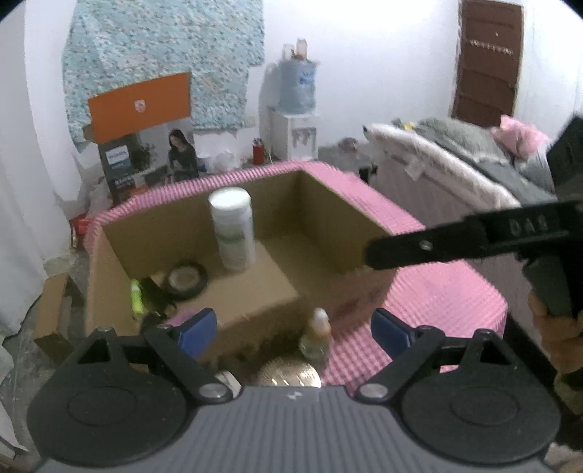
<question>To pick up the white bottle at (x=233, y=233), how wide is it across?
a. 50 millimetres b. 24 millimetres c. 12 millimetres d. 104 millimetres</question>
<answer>a</answer>
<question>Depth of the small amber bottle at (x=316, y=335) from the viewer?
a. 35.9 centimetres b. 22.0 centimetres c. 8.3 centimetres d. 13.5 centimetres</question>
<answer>b</answer>
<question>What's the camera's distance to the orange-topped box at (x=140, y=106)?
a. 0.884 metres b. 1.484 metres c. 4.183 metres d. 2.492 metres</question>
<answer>a</answer>
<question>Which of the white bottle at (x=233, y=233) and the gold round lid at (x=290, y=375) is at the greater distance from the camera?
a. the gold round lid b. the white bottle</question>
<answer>b</answer>
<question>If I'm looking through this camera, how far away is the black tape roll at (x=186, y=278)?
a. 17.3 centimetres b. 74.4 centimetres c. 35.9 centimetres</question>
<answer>c</answer>
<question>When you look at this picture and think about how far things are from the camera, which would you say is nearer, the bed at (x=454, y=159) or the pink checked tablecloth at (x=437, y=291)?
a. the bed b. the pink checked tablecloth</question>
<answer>b</answer>
